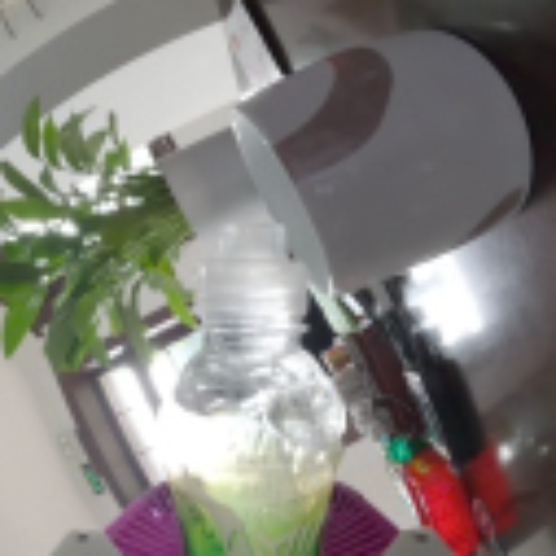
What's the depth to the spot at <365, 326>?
The spot at <365, 326> appears at a camera distance of 451 mm.
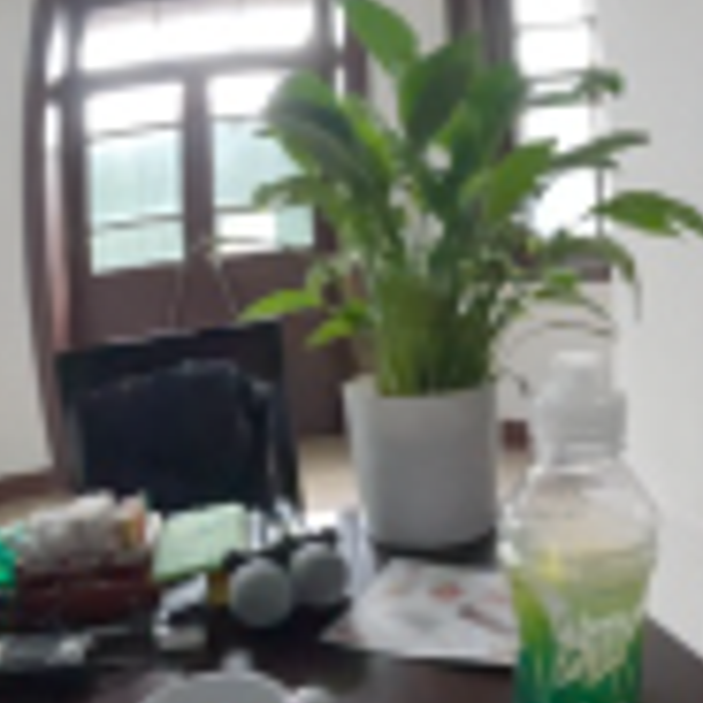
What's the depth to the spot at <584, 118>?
The spot at <584, 118> appears at a camera distance of 3449 mm.
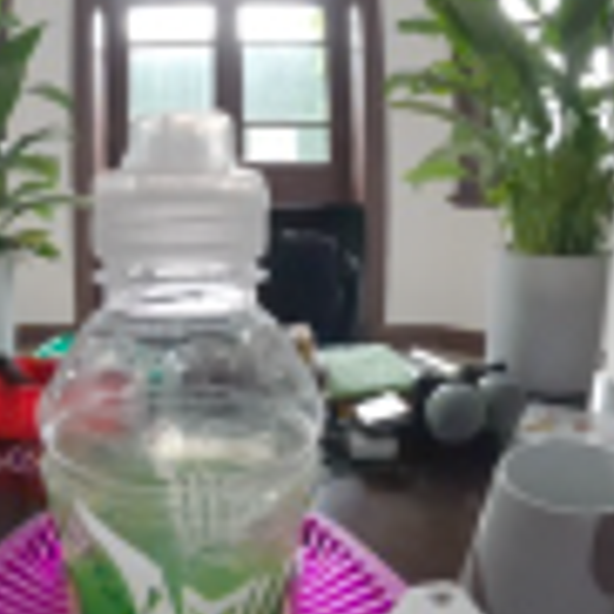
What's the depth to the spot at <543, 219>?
The spot at <543, 219> appears at a camera distance of 639 mm.
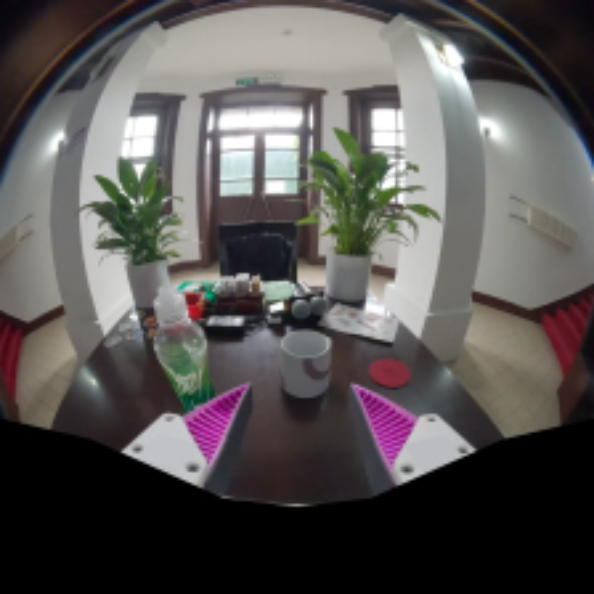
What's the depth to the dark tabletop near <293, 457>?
The dark tabletop near <293, 457> appears at a camera distance of 274 mm.
